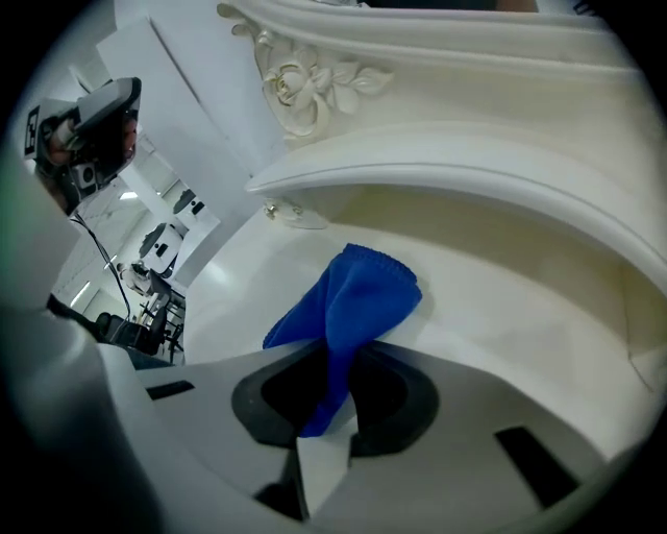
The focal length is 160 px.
Q1. Between the blue cloth @ (352, 301) and pixel (267, 272), how much farther out is the latter? (in millimetres)
Write n/a for anything that's not in the picture.
A1. 122mm.

